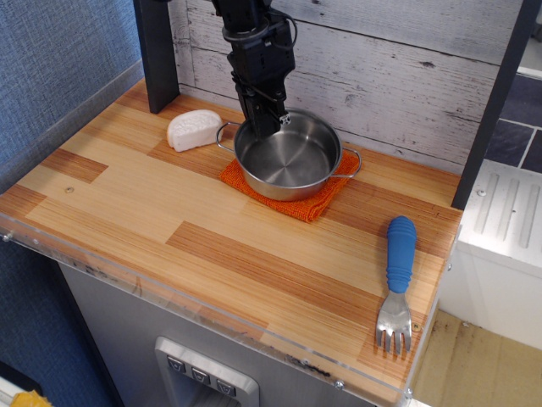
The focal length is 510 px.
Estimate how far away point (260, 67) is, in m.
0.436
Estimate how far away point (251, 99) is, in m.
0.479
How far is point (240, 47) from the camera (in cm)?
42.2
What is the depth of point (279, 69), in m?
0.447
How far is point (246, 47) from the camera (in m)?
0.420
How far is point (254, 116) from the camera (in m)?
0.463
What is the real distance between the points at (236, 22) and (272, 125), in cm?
10.2
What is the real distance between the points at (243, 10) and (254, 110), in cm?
8.7
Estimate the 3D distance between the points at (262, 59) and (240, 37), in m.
0.030
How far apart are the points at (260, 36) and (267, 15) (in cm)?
3.3
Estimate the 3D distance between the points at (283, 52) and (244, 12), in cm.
5.2
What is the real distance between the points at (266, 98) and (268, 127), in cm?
3.7
